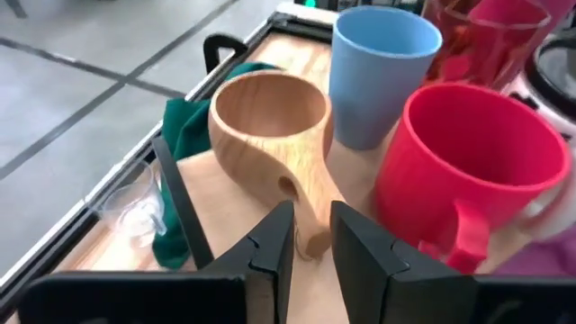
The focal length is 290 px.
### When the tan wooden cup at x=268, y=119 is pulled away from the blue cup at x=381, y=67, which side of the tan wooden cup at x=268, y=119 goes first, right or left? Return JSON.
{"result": "left"}

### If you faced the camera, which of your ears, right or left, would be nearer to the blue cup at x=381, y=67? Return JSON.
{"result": "left"}

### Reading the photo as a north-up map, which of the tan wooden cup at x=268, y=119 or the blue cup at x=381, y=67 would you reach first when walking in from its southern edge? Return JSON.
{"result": "the tan wooden cup"}

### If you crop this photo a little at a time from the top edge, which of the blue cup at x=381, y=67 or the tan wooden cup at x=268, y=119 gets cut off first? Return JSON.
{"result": "the blue cup"}

